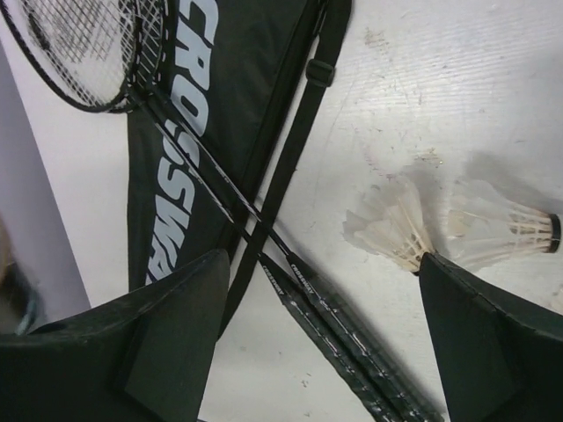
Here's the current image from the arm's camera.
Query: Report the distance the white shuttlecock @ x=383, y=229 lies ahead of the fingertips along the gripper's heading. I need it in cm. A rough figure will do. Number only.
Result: 10
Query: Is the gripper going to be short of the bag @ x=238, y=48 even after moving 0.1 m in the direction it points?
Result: Yes
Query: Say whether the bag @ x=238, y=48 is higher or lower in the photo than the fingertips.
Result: Higher
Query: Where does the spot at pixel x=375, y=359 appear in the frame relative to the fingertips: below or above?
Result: Below
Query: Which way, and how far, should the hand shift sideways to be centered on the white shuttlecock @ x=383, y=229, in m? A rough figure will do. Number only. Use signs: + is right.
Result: 0.05
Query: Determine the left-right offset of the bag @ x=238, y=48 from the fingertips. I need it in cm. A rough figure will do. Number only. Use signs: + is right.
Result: -7
